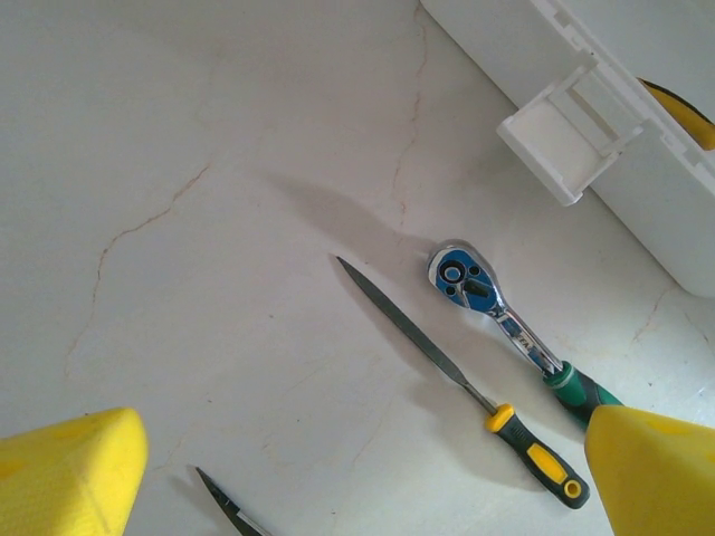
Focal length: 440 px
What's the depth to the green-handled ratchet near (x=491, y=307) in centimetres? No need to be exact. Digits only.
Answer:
22
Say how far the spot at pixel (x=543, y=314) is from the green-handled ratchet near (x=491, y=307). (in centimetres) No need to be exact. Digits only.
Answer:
4
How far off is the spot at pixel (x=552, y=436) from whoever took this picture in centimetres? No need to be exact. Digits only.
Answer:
23
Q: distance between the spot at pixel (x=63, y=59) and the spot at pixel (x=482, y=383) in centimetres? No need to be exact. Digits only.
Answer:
28
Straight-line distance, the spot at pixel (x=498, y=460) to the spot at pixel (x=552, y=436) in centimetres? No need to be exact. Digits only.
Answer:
3
